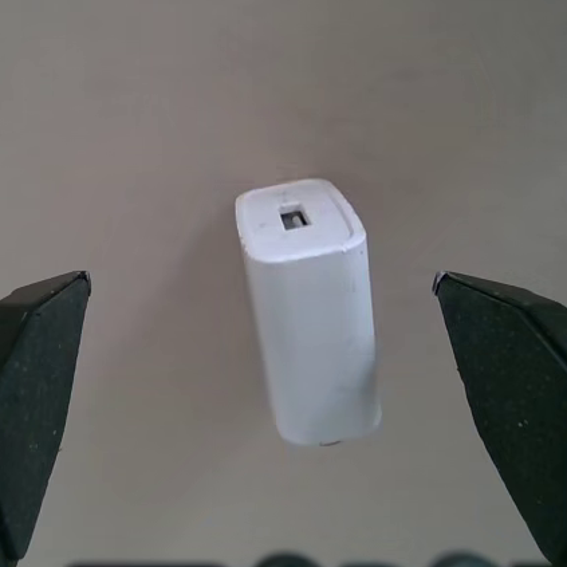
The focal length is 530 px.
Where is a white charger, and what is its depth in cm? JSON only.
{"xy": [302, 235], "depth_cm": 10.3}
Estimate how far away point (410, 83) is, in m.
0.125
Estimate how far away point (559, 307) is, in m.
0.077
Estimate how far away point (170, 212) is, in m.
0.140
